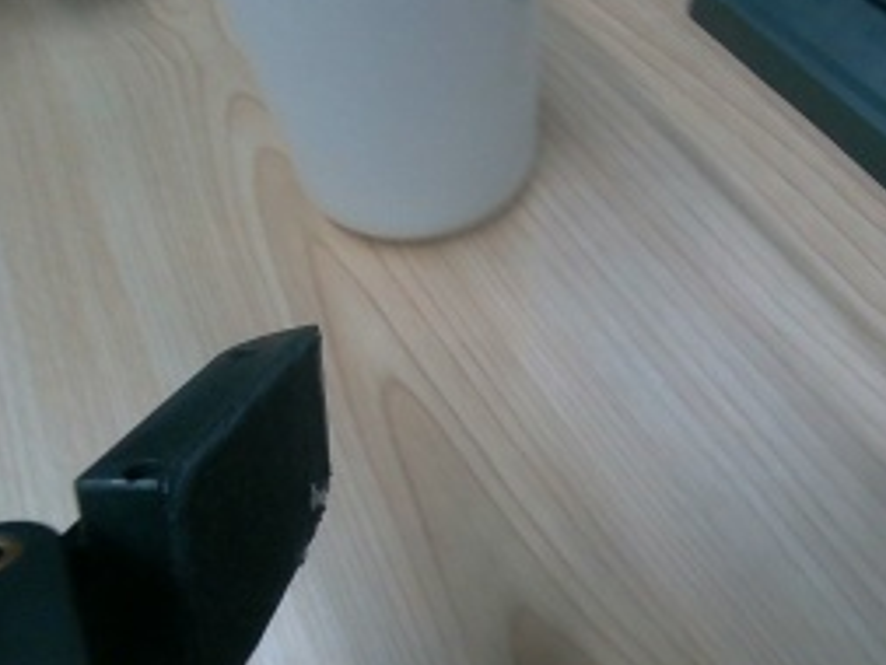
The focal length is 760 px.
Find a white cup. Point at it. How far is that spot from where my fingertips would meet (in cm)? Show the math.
Where the fingertips would meet: at (598, 383), depth ≈ 11.2 cm
White cup: at (383, 5), depth ≈ 14.1 cm
Forward = object depth - fingertip depth = 14.1 - 11.2 = 2.9 cm
Right of the fingertips ≈ -3.8 cm
Down from the fingertips ≈ -6.9 cm
Distance = sqrt(forward^2 + right^2 + down^2) = sqrt(2.9^2 + (-3.8)^2 + (-6.9)^2) = 8.4 cm
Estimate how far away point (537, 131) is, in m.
0.200
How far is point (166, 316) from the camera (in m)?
0.186
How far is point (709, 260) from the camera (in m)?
0.191
